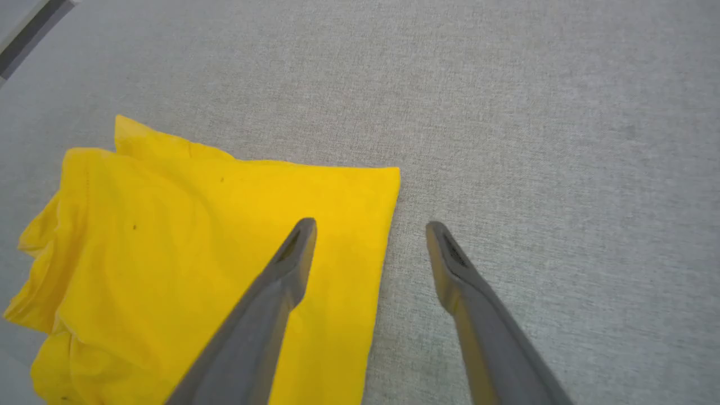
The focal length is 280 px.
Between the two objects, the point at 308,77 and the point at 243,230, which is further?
the point at 308,77

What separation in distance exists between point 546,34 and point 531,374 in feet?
0.731

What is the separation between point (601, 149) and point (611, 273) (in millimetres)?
68

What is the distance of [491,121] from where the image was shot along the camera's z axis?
0.168 meters

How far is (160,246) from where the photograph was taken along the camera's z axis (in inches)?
6.25

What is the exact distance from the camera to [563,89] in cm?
16.8

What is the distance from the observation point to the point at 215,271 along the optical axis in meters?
0.152

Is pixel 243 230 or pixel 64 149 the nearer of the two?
pixel 243 230

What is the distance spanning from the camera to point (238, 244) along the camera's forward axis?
15.5cm

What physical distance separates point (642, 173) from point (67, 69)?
533 millimetres

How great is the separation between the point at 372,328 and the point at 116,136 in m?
0.227

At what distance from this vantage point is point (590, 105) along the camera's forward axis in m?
0.161

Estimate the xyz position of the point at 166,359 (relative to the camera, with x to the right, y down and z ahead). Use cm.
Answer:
(-10.1, 8.2, 14.0)

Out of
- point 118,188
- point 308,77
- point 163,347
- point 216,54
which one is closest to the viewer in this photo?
point 163,347

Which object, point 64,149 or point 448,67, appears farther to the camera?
point 64,149

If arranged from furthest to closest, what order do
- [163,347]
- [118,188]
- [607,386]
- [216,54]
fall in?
1. [216,54]
2. [118,188]
3. [163,347]
4. [607,386]

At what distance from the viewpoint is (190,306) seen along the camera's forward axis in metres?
0.148

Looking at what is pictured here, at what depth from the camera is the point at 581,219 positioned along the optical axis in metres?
0.140

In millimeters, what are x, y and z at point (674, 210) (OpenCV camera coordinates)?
(159, 4, 134)

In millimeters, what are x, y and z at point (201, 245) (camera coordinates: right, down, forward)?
(-91, 25, 157)

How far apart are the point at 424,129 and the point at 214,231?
0.460ft

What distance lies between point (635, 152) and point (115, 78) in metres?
0.422

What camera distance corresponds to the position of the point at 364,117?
0.613 ft
